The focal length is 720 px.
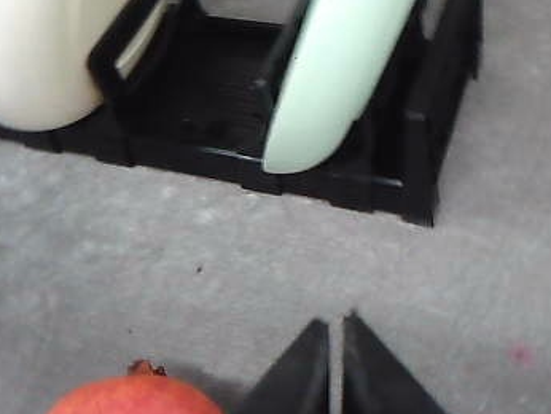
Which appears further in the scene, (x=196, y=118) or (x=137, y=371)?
(x=196, y=118)

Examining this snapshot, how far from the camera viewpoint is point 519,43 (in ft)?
1.358

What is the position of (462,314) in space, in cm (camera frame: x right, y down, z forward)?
(8.4, 4.9, 32.2)

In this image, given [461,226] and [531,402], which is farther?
[461,226]

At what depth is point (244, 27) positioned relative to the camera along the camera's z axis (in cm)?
44.8

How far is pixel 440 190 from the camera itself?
36.4 cm

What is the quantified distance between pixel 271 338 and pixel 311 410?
0.801ft

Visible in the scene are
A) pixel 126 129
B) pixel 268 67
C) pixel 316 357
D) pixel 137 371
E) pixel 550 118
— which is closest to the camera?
pixel 316 357

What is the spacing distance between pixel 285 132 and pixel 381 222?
10.4cm

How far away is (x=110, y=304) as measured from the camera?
364 mm

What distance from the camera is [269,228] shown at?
372mm

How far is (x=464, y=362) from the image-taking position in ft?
1.013

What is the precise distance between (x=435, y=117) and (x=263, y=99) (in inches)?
3.18

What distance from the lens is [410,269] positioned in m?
0.341

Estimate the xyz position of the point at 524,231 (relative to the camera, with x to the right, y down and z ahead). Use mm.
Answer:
(120, 12, 339)

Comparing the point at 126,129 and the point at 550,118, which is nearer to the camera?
the point at 550,118

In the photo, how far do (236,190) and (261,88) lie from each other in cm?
7.7

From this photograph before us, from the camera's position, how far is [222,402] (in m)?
0.322

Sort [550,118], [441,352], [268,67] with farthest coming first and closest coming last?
1. [550,118]
2. [268,67]
3. [441,352]

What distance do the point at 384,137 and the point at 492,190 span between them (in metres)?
0.064

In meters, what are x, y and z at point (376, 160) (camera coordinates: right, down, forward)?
(0.049, -0.023, 0.348)

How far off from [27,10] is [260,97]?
105 mm

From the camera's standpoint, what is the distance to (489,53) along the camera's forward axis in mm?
414
